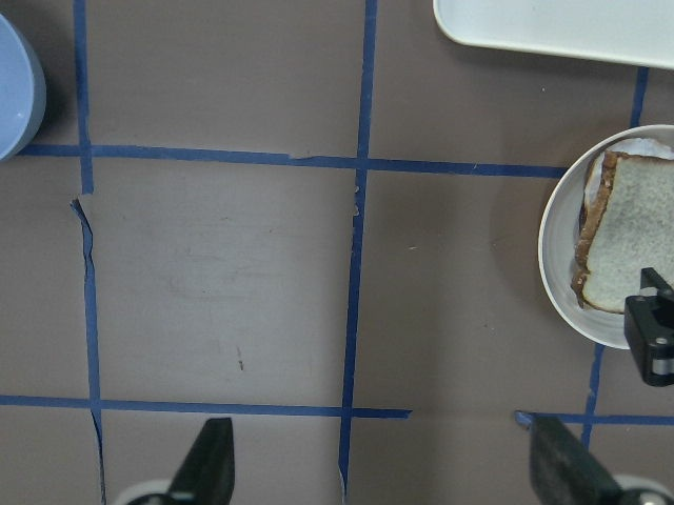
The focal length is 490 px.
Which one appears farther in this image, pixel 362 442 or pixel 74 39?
pixel 362 442

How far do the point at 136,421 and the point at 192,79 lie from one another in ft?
1.058

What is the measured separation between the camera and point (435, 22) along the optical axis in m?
0.412

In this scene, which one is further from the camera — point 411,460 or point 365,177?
point 411,460

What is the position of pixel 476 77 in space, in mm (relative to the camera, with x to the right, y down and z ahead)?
(118, -153, 421)

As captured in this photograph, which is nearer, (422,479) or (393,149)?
(393,149)

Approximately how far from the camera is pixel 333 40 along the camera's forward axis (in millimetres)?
412

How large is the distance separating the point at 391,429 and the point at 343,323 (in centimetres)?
11.9

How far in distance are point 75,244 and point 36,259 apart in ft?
0.126

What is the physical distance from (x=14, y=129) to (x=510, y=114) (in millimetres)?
420

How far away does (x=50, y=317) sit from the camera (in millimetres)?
449

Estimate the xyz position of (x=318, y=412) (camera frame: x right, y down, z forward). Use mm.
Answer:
(-21, 154, 474)

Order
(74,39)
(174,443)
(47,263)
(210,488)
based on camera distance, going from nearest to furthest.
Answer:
(210,488) < (74,39) < (47,263) < (174,443)

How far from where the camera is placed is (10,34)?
14.87 inches

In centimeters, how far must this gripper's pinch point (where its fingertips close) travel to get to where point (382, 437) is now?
34.5

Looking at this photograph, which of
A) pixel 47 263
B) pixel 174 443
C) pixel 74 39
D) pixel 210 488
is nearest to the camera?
pixel 210 488

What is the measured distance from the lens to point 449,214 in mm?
442

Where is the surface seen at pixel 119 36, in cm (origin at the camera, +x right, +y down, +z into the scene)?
(-18.4, -18.2, 40.6)

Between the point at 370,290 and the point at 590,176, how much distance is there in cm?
21.4

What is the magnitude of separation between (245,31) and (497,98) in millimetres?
223

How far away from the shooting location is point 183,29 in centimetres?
40.7

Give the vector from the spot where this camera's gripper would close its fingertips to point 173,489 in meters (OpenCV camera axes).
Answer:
(-0.051, -0.004, -0.049)

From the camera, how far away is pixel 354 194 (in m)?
0.437

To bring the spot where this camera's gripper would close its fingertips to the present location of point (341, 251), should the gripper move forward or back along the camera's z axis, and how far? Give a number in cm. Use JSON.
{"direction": "forward", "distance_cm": 28.6}

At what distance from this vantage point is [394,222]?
442mm

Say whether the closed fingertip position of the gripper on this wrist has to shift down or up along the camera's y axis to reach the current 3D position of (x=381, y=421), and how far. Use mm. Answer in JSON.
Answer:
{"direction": "down", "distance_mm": 106}

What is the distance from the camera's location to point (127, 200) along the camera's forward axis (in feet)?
1.416
